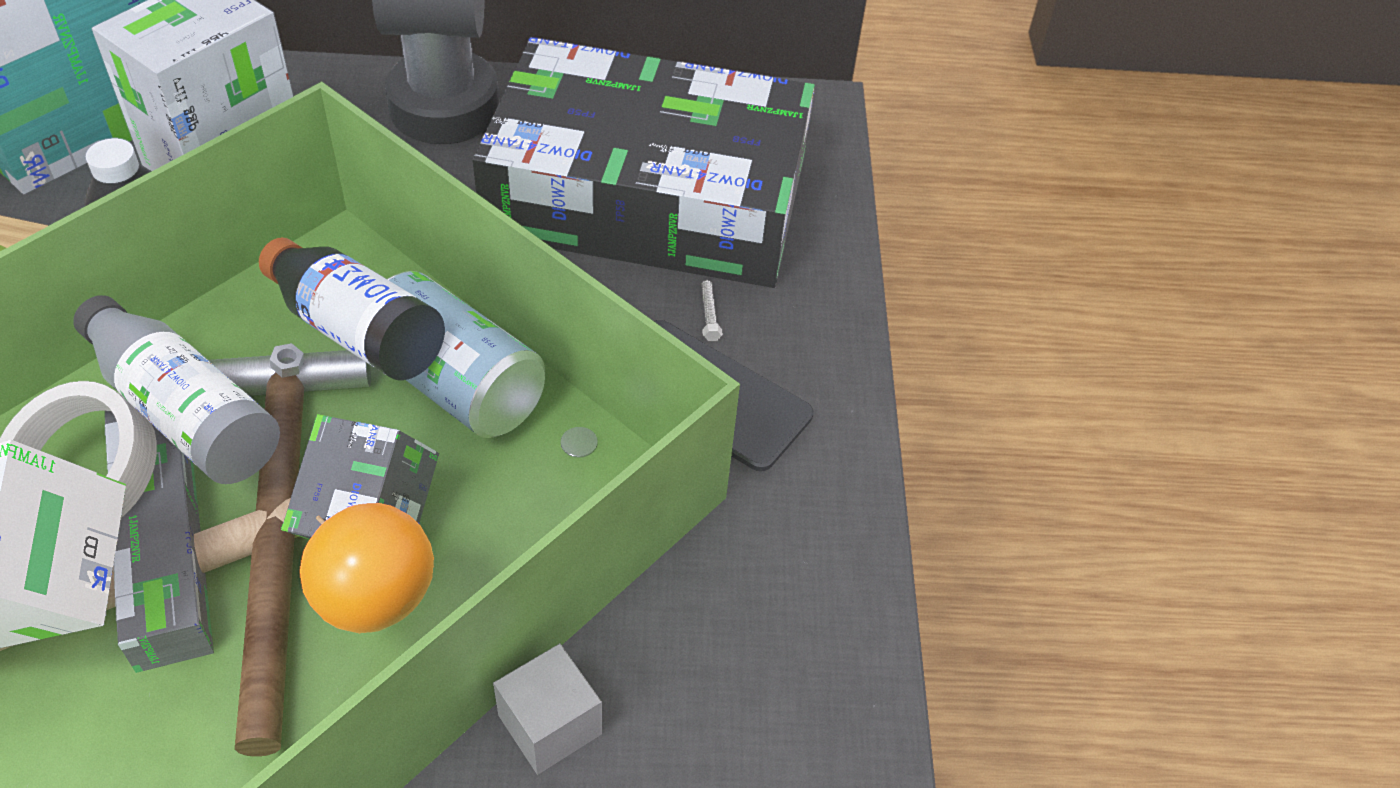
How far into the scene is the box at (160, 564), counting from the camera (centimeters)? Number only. 75.8
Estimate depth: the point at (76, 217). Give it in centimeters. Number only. 82.3
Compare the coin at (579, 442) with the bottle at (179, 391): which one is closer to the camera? bottle
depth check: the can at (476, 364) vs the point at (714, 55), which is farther point at (714, 55)
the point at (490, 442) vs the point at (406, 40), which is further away point at (406, 40)
